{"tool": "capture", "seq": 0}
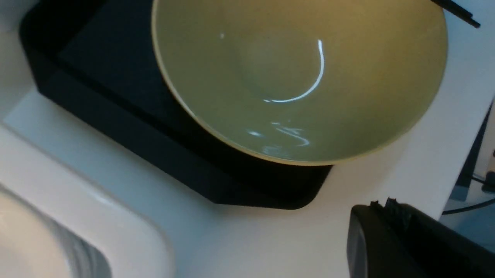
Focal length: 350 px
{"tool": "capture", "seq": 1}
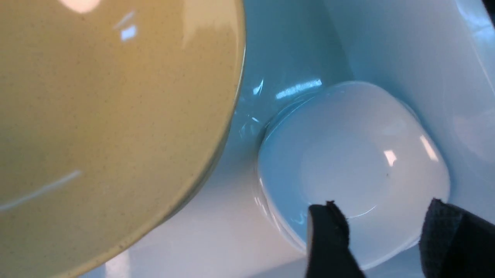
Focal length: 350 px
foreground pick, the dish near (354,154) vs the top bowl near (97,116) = The top bowl
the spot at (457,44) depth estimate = 21.3 cm
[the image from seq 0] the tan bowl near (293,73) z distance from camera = 32.4 cm
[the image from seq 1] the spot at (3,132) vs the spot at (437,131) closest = The spot at (3,132)
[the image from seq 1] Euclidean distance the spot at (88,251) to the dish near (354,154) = 20.6 cm
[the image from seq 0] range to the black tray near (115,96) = 30.4 cm
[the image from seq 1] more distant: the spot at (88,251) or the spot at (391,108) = The spot at (391,108)
